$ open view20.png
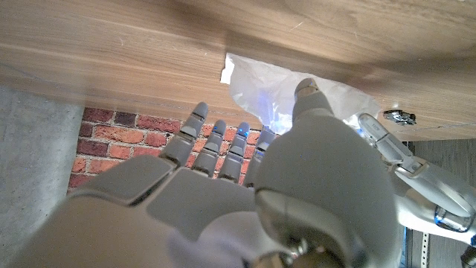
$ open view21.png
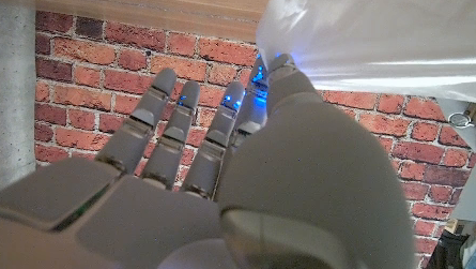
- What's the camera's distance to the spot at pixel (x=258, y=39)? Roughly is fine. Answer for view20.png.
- 18 centimetres
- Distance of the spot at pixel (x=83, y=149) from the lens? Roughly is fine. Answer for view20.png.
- 71 centimetres
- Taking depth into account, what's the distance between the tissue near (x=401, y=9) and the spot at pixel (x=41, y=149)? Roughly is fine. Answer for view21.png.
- 100 centimetres
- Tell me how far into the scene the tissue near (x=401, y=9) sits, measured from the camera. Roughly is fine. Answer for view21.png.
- 14 centimetres
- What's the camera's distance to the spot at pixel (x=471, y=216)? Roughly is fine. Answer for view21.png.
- 188 centimetres
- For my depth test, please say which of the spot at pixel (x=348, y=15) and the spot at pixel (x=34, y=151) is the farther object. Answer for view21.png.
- the spot at pixel (x=34, y=151)
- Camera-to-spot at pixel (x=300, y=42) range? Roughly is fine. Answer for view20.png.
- 18 centimetres
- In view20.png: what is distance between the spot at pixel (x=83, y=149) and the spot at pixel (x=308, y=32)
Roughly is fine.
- 93 centimetres
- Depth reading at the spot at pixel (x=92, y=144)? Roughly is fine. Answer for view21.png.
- 77 centimetres
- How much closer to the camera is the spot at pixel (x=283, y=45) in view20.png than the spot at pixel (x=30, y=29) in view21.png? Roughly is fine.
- 49 centimetres
